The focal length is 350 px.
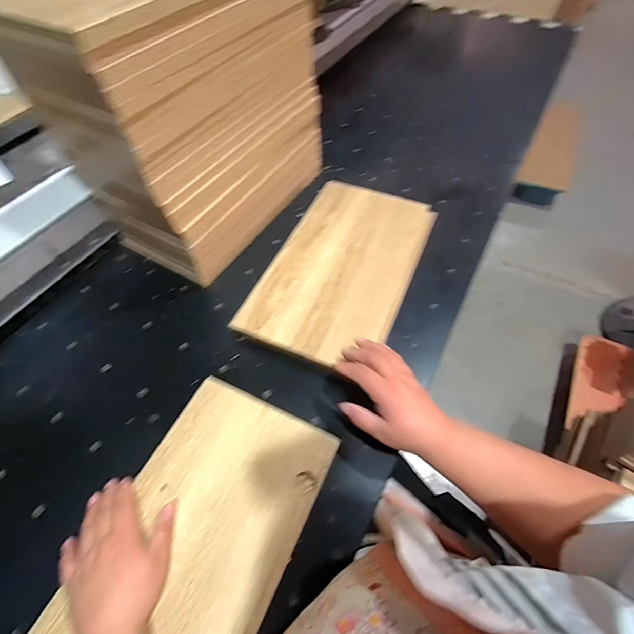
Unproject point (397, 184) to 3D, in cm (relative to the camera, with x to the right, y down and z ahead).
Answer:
(16.3, -26.8, 70.3)

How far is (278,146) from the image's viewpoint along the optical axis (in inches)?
23.60

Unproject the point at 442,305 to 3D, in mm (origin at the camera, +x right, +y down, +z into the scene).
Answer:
(197, -17, 544)

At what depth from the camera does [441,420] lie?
36.3cm

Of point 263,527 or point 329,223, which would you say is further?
point 329,223

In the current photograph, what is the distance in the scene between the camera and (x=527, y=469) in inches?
12.96

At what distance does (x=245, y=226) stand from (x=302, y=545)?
47.6 centimetres

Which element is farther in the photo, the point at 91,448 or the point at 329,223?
the point at 329,223

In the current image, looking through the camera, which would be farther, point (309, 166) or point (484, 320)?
point (484, 320)

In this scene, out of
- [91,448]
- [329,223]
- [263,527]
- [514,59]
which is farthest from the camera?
[514,59]

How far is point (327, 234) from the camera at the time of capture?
0.587 metres

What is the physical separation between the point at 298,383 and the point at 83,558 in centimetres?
28.7

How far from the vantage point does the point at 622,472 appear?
70.9 centimetres

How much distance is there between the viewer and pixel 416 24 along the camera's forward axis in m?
1.164

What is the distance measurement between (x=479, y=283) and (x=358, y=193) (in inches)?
44.19

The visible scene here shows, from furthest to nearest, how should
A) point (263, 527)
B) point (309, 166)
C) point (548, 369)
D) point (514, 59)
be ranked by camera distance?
point (548, 369)
point (514, 59)
point (309, 166)
point (263, 527)

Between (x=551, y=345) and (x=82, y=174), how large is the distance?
168.9cm

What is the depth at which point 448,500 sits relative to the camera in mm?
467

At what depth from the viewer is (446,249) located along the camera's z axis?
0.606 meters

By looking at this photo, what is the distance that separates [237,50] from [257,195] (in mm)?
201

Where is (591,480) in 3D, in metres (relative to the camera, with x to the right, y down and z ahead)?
(0.252, 0.150, 0.319)

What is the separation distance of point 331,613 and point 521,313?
1.600m

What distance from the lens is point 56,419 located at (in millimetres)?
466
